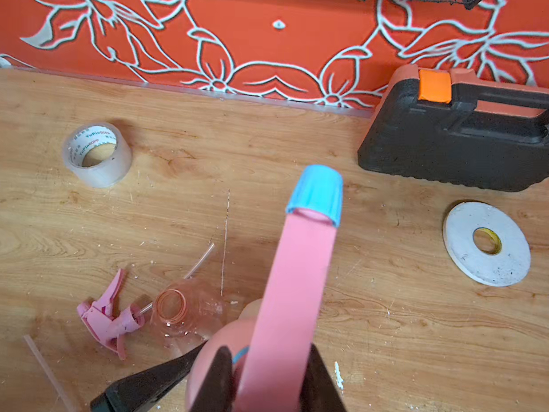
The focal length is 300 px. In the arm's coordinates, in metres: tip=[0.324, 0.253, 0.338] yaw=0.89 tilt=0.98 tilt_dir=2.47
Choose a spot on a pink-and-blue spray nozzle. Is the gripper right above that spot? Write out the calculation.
Pink-and-blue spray nozzle: pixel (294, 283)
Spot straight below the gripper: (270, 361)
Gap right in the picture ≈ 0.006 m
Gap up in the picture ≈ 0.016 m
Picture right, in the arm's axes = (cos(yaw), sin(yaw)) = (cos(0.89), sin(0.89)) = (0.629, 0.777)
Picture up, in the arm's axes = (-sin(yaw), cos(yaw)) = (-0.777, 0.629)
Move = gap right × picture right + gap up × picture up = 0.006 × (0.629, 0.777) + 0.016 × (-0.777, 0.629) = (-0.009, 0.015) m
Goal = tip + move = (0.324, 0.253) + (-0.009, 0.015) = (0.315, 0.268) m
Length of the move = √((-0.009)² + 0.015²) = 0.017 m
Lined up (within 0.02 m)? 0.017 < 0.02, so yes
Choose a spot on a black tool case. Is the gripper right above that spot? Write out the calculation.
Black tool case: pixel (492, 139)
Spot straight below the gripper: (270, 361)
Gap right in the picture ≈ 0.277 m
Gap up in the picture ≈ 0.239 m
Picture right, in the arm's axes = (cos(yaw), sin(yaw)) = (cos(0.89), sin(0.89)) = (0.629, 0.777)
Picture up, in the arm's axes = (-sin(yaw), cos(yaw)) = (-0.777, 0.629)
Move = gap right × picture right + gap up × picture up = 0.277 × (0.629, 0.777) + 0.239 × (-0.777, 0.629) = (-0.011, 0.366) m
Goal = tip + move = (0.324, 0.253) + (-0.011, 0.366) = (0.313, 0.619) m
Length of the move = √((-0.011)² + 0.366²) = 0.366 m
Lined up (within 0.02 m)? 0.366 ≥ 0.02, so no
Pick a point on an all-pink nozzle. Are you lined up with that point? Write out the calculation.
All-pink nozzle: pixel (109, 322)
Spot straight below the gripper: (270, 361)
Gap right in the picture ≈ -0.211 m
Gap up in the picture ≈ 0.052 m
Picture right, in the arm's axes = (cos(yaw), sin(yaw)) = (cos(0.89), sin(0.89)) = (0.629, 0.777)
Picture up, in the arm's axes = (-sin(yaw), cos(yaw)) = (-0.777, 0.629)
Move = gap right × picture right + gap up × picture up = -0.211 × (0.629, 0.777) + 0.052 × (-0.777, 0.629) = (-0.173, -0.131) m
Goal = tip + move = (0.324, 0.253) + (-0.173, -0.131) = (0.151, 0.122) m
Length of the move = √((-0.173)² + (-0.131)²) = 0.217 m
Lined up (within 0.02 m)? 0.217 ≥ 0.02, so no
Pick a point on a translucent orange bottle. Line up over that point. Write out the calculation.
Translucent orange bottle: pixel (188, 310)
Spot straight below the gripper: (270, 361)
Gap right in the picture ≈ -0.084 m
Gap up in the picture ≈ 0.050 m
Picture right, in the arm's axes = (cos(yaw), sin(yaw)) = (cos(0.89), sin(0.89)) = (0.629, 0.777)
Picture up, in the arm's axes = (-sin(yaw), cos(yaw)) = (-0.777, 0.629)
Move = gap right × picture right + gap up × picture up = -0.084 × (0.629, 0.777) + 0.050 × (-0.777, 0.629) = (-0.092, -0.034) m
Goal = tip + move = (0.324, 0.253) + (-0.092, -0.034) = (0.232, 0.219) m
Length of the move = √((-0.092)² + (-0.034)²) = 0.098 m
Lined up already (within 0.02 m)? 0.098 ≥ 0.02, so no
